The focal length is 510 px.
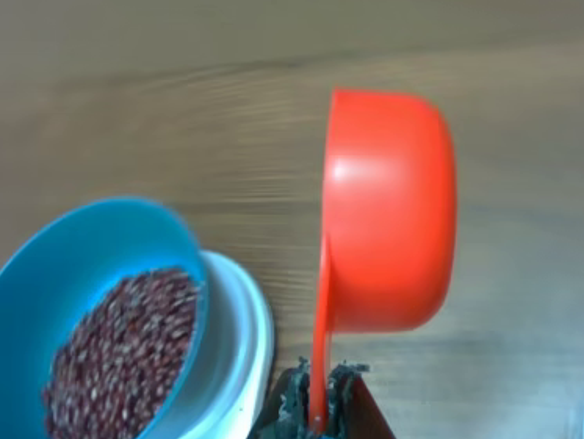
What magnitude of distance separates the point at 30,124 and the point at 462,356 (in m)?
0.54

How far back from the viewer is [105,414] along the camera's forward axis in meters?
0.32

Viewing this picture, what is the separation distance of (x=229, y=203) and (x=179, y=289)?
0.11 metres

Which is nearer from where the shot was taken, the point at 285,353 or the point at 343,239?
the point at 343,239

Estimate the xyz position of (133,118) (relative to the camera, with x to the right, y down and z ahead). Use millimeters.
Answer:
(-165, -106, 546)

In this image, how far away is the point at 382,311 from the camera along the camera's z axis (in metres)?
0.11

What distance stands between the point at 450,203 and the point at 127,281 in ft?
1.03

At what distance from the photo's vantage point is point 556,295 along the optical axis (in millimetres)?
306

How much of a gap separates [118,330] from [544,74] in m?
0.37

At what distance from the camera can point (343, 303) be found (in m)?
0.11

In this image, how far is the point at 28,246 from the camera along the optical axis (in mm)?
347

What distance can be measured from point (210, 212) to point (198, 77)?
0.570 ft

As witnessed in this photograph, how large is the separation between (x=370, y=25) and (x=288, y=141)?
124mm

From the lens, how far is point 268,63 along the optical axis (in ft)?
1.67

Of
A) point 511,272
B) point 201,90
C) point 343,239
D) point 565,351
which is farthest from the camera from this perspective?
point 201,90

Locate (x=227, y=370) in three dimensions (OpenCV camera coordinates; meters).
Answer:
(-0.039, 0.093, 0.320)

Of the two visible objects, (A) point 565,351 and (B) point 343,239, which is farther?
(A) point 565,351

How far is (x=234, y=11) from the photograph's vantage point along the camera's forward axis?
1.508 ft

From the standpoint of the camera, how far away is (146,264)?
37.5 cm

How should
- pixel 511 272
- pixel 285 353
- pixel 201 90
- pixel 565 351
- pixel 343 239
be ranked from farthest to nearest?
pixel 201 90, pixel 285 353, pixel 511 272, pixel 565 351, pixel 343 239

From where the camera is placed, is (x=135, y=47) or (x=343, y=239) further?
(x=135, y=47)

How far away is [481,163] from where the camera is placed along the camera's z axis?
36.9cm

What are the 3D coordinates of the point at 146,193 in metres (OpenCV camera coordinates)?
(-0.134, -0.024, 0.485)
